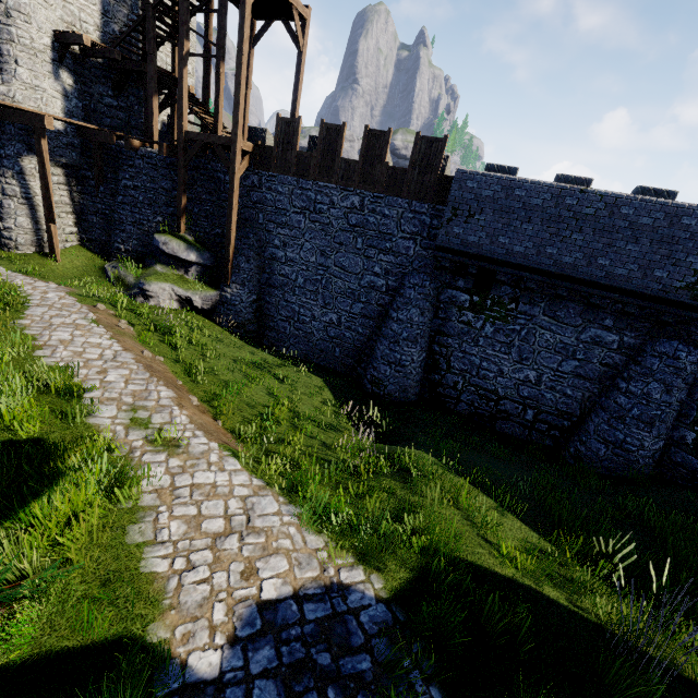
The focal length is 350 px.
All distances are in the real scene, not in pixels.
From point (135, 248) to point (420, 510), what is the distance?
18.0m

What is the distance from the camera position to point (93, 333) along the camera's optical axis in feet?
32.5

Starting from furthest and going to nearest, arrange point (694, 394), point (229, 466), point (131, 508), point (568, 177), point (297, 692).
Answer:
point (568, 177), point (694, 394), point (229, 466), point (131, 508), point (297, 692)

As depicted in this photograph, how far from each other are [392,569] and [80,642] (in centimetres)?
376

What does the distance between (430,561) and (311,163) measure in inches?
564

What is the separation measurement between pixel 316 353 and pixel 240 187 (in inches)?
333

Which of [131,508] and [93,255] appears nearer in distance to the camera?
[131,508]

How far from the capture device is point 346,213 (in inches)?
566

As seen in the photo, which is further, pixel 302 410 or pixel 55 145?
pixel 55 145

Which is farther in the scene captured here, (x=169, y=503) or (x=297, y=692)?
(x=169, y=503)

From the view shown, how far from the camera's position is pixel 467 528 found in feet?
21.0

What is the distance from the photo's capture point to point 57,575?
394cm

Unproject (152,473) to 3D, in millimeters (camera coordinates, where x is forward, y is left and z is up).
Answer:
(5848, 3298, -2092)

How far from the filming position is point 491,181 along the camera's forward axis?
11.6 m

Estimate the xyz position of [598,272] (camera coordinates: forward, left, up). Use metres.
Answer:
(11.05, -7.89, 2.43)

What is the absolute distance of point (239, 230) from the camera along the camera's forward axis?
16.4 meters

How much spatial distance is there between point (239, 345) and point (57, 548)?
36.8 ft

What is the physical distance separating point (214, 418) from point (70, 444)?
332 centimetres

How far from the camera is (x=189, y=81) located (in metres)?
22.0

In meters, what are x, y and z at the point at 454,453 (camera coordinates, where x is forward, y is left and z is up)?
(9.92, -2.99, -2.96)

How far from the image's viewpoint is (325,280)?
15.6 metres

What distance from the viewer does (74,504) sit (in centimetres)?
477

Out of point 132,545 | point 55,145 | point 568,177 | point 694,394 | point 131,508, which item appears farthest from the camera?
point 55,145
